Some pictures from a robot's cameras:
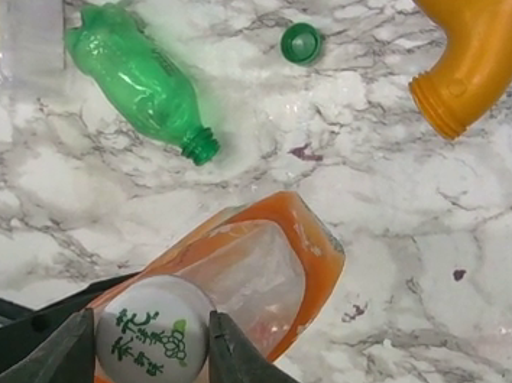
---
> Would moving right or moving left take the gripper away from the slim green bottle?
right
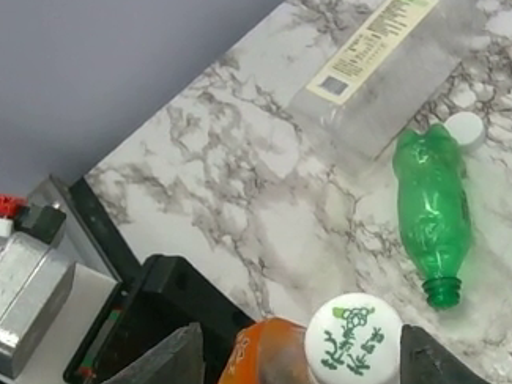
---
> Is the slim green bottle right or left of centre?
right
